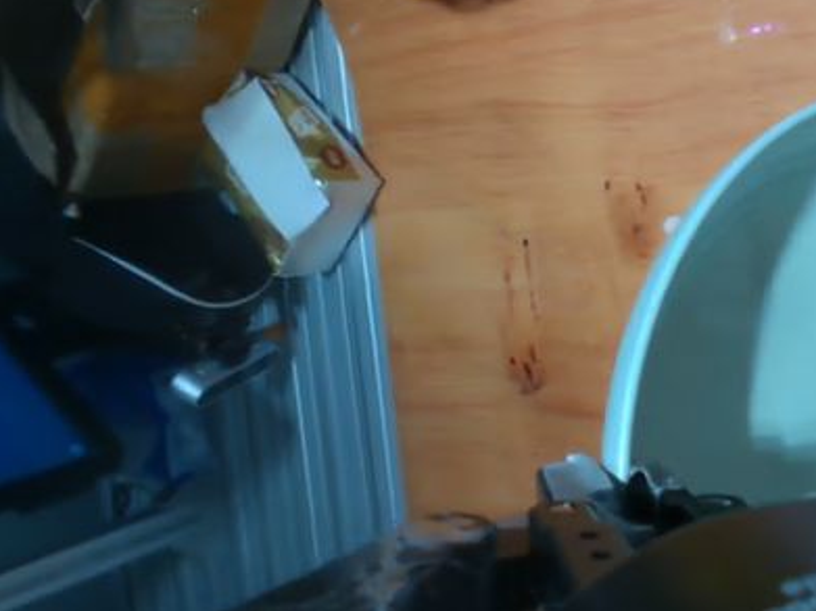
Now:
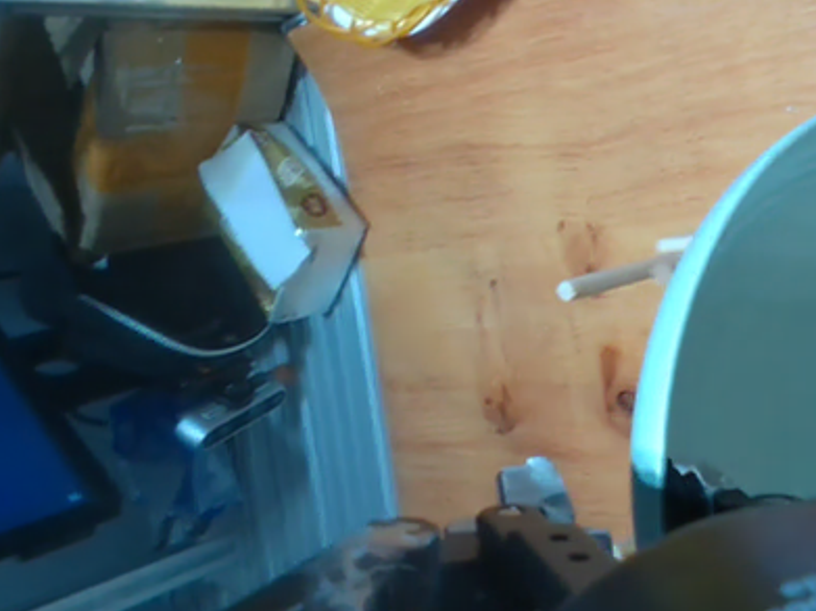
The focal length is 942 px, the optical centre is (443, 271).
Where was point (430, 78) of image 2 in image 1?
[467, 32]
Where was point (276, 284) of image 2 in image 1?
[290, 235]
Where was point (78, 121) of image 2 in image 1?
[77, 55]
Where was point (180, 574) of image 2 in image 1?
[141, 541]
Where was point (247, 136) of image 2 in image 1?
[255, 83]
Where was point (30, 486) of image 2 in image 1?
[24, 438]
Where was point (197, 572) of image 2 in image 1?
[157, 539]
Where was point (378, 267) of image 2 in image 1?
[392, 225]
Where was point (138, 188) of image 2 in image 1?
[139, 130]
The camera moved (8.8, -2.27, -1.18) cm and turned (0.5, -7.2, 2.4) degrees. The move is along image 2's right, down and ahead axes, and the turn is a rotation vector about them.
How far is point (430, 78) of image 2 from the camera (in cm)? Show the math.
Match in image 1: (467, 32)
Lens distortion: small
With the camera's turn undone = (467, 32) rotated by (-0.5, 7.2, -2.4) degrees = (576, 35)
Disparity in x = 576 - 430 = 146 px
Pixels from centre = 576 - 443 = 133 px
Depth = (focal length * move right - pixels from centre * move ahead) / disparity = (942 * 8.8 - 133 * (-1.18)) / 146 = (8289.6 - (-156.94)) / 146 = 8446.54 / 146 = 57.9 cm
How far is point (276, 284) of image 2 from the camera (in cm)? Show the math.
Match in image 1: (290, 235)
Lens distortion: small
With the camera's turn undone = (290, 235) rotated by (-0.5, 7.2, -2.4) degrees = (408, 248)
Disparity in x = 408 - 276 = 132 px
Pixels from centre = 408 - 443 = -35 px
Depth = (focal length * move right - pixels from centre * move ahead) / disparity = (942 * 8.8 - (-35) * (-1.18)) / 132 = (8289.6 - 41.3) / 132 = 8248.3 / 132 = 62.5 cm
